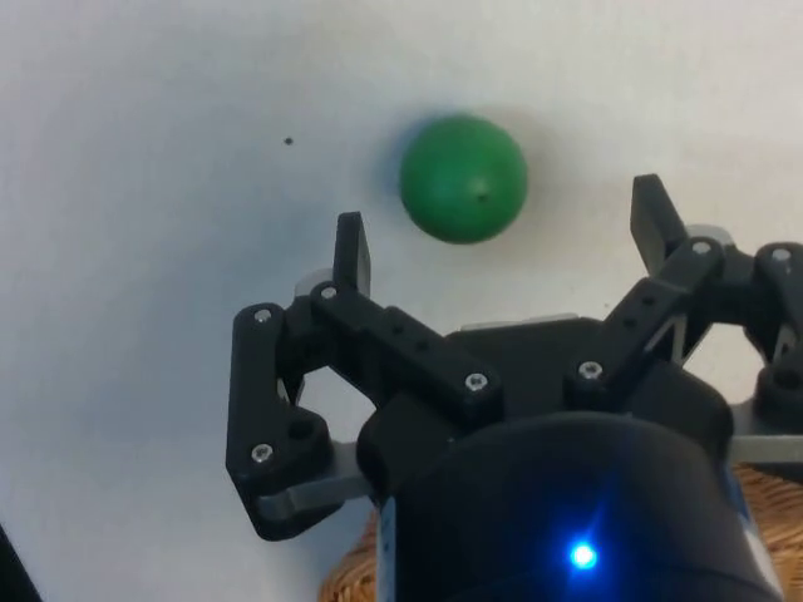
How wide is the ball at [463, 179] from the gripper's point of view?
Answer: 42 mm.
What's the depth of the ball at [463, 179] in this frame?
Answer: 241 mm.
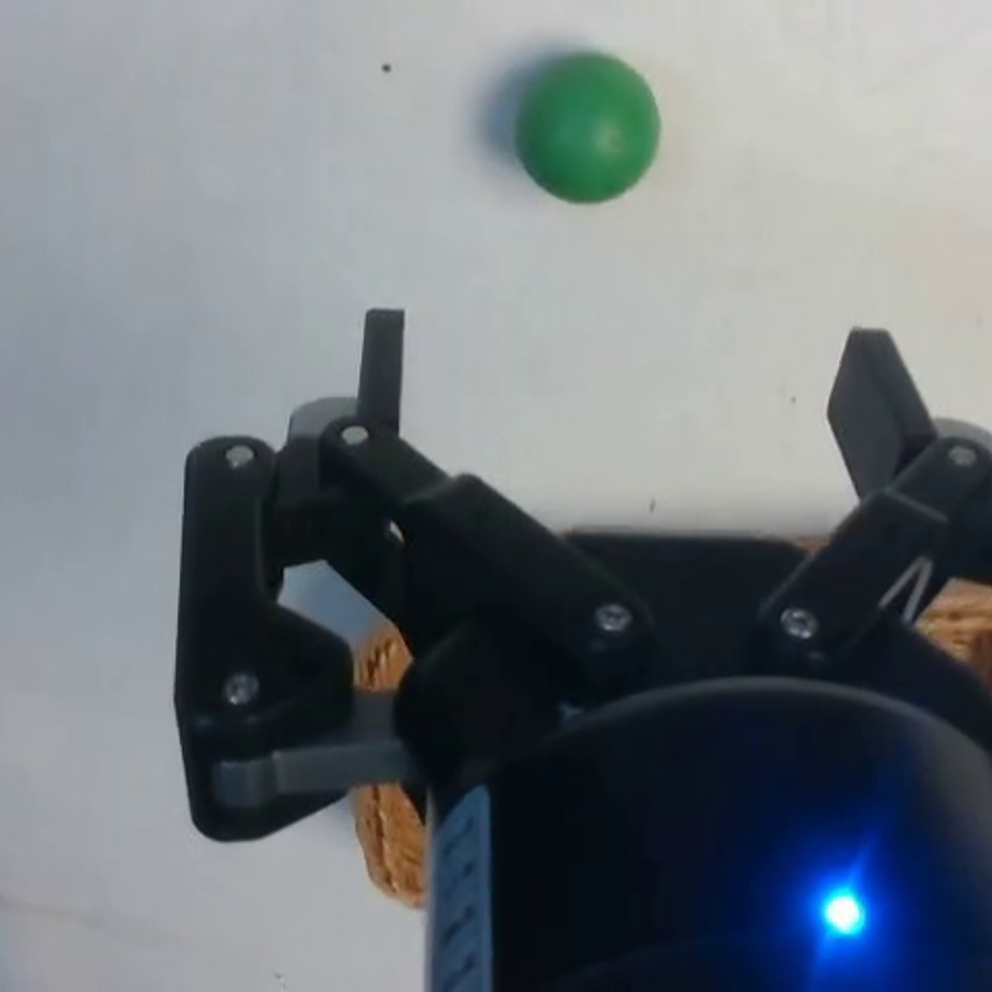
What's the depth of the ball at [587, 129] in this frame?
Answer: 364 mm.
